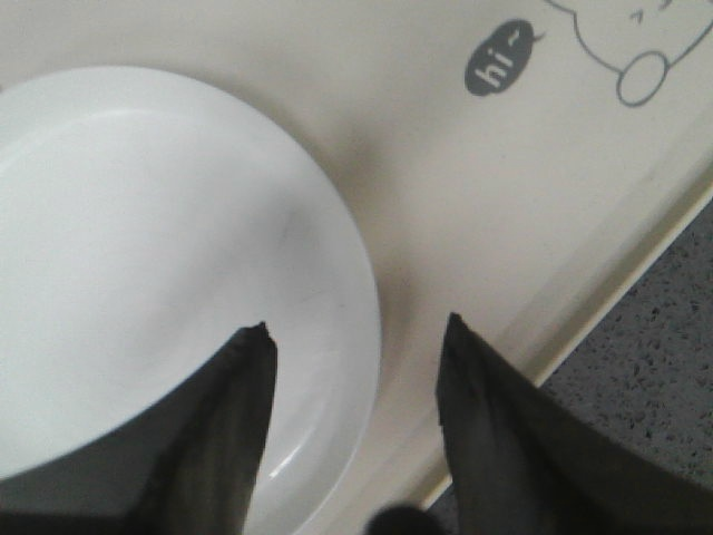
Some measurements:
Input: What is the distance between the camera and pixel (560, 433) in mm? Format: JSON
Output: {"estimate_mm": 79}
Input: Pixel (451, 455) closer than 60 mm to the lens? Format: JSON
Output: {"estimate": false}
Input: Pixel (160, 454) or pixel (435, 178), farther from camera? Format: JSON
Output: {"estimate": "pixel (435, 178)"}
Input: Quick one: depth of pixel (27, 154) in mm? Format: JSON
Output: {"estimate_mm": 209}
